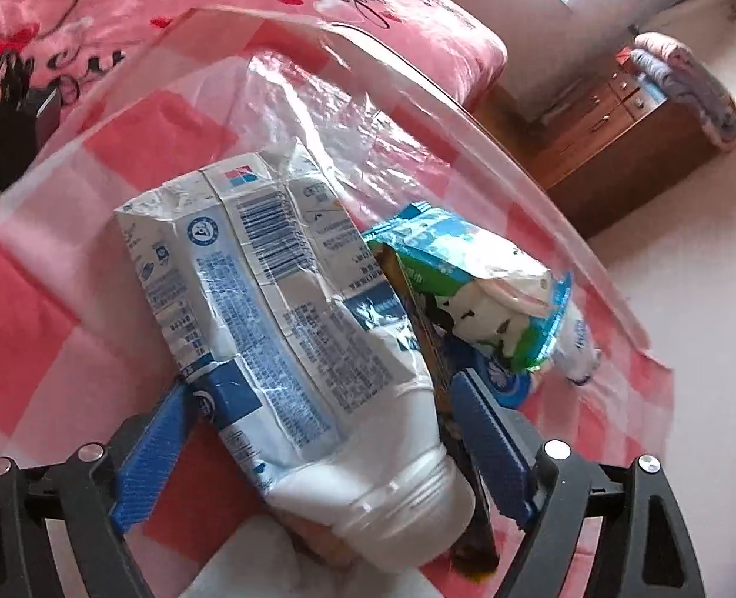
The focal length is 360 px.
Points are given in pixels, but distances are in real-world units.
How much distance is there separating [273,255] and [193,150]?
0.07 metres

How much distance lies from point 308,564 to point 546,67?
2558 millimetres

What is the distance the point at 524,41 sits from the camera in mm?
1694

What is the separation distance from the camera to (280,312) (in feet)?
0.36

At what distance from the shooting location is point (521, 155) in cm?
177.1

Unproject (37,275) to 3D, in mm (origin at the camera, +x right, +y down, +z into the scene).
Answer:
(-119, -7, 90)

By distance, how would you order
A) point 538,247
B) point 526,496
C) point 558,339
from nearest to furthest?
point 526,496 → point 558,339 → point 538,247

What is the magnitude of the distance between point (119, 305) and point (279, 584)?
4.37 inches

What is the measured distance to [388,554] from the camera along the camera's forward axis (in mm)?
88

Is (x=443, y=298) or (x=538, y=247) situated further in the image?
(x=538, y=247)

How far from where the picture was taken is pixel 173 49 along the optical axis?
0.17 m

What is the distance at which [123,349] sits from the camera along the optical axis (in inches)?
4.05

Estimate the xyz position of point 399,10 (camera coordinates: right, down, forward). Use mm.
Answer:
(94, -639, 619)

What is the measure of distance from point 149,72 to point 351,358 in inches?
8.15

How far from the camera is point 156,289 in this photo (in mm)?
105

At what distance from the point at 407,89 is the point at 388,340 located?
20.6cm

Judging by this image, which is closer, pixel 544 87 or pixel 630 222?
pixel 630 222

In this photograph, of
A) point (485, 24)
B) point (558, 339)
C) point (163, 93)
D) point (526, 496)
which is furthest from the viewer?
point (485, 24)

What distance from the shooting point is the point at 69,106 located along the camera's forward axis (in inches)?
7.91

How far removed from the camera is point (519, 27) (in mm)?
1636

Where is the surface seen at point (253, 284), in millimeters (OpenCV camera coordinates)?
(-36, -4, 110)
